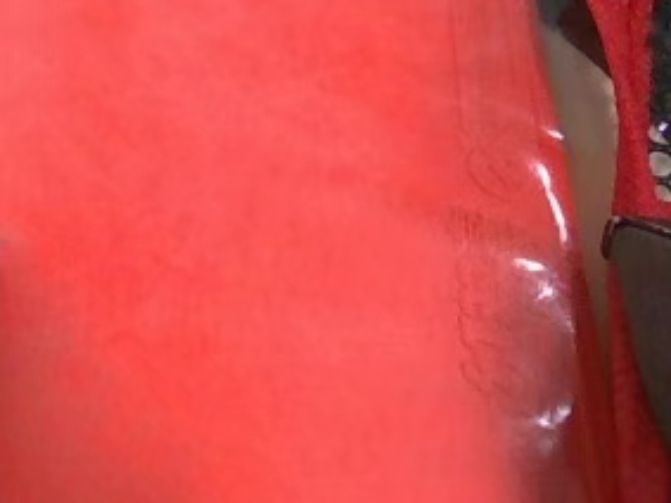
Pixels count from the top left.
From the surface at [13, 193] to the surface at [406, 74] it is 5.5 cm.
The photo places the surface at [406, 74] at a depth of 12.9 cm.
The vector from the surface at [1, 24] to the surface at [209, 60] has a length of 3.0 cm.
